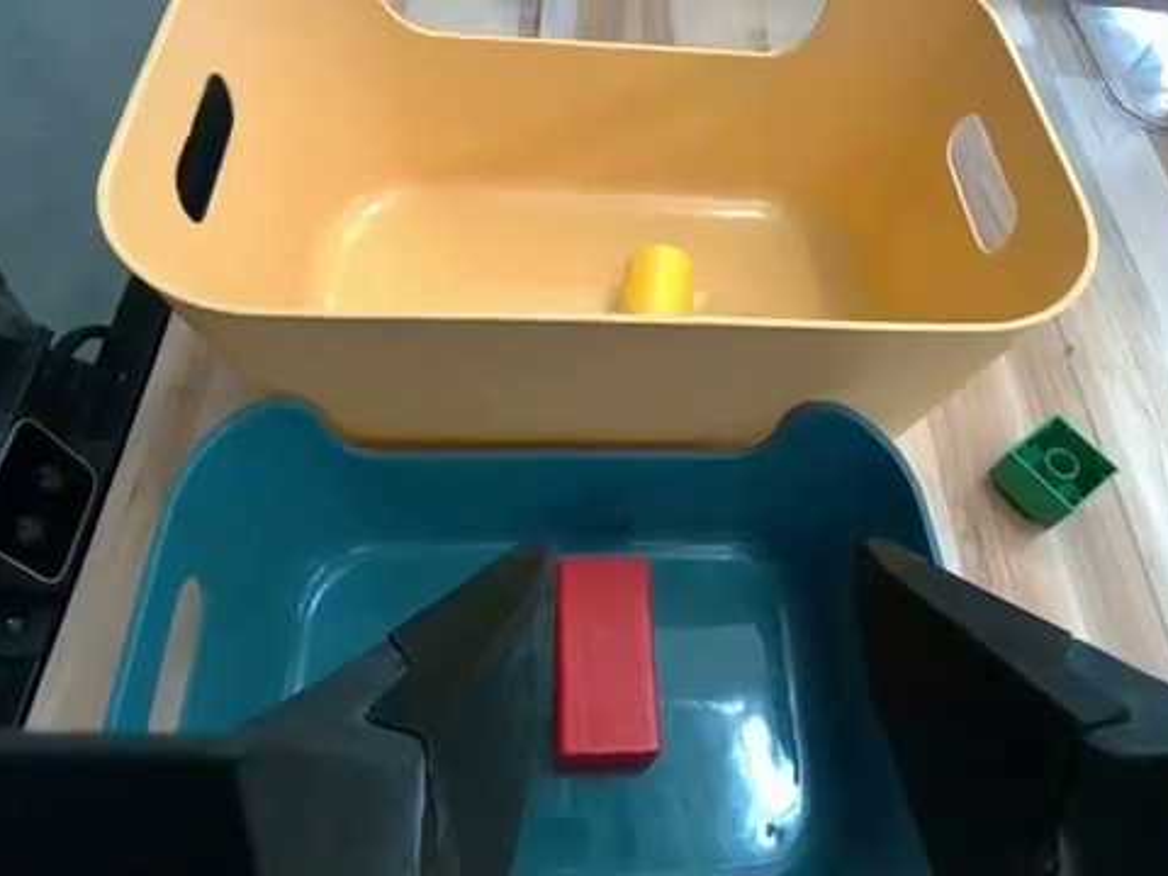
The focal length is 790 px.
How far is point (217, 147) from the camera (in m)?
0.25
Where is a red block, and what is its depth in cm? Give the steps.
Position in the image: (604, 658)
Opposite edges: (608, 556), (608, 770)
Apparent span = 770 - 556 = 214 px
Actual span ≈ 6.5 cm
Distance = focal length · actual span / apparent span = 790 · 6.5 / 214 = 24.0 cm
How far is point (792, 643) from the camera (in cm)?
27.6
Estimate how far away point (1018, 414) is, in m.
0.34
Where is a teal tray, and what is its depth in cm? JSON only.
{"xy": [237, 585], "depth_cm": 22.5}
